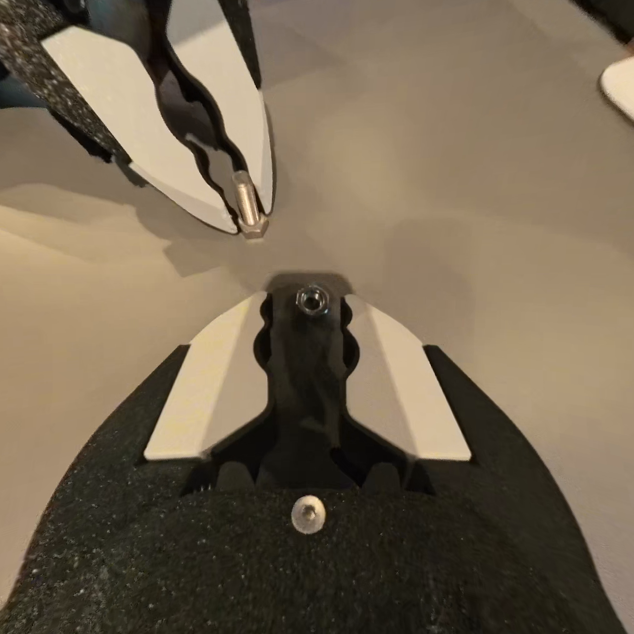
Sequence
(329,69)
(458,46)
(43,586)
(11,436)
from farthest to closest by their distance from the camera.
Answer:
(458,46)
(329,69)
(11,436)
(43,586)

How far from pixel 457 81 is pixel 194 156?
0.217 metres

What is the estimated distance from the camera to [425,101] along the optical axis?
0.698 ft

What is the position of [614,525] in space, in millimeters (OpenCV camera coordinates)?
(136, 96, 134)

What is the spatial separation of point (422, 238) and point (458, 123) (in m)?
0.105

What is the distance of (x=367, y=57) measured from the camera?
0.731 feet

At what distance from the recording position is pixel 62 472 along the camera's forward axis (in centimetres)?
12.0

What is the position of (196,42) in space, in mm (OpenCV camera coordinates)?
(-49, -111, 115)

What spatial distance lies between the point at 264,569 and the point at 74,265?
175mm

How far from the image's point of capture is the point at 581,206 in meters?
0.194

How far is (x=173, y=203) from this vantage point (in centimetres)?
16.7

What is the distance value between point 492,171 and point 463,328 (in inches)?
4.65

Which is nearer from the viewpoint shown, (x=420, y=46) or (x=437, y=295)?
(x=437, y=295)

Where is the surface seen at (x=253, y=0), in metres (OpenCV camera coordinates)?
(-0.052, -0.259, 0.233)

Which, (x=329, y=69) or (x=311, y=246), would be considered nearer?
(x=311, y=246)

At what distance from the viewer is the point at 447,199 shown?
0.611 ft

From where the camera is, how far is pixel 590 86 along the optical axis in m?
0.234

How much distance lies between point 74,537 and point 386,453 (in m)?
0.060

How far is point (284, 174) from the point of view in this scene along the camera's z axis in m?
0.181

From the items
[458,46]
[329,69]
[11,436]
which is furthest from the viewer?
[458,46]

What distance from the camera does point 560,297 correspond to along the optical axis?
0.170m

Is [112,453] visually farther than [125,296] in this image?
No

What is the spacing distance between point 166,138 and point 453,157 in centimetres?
17.8
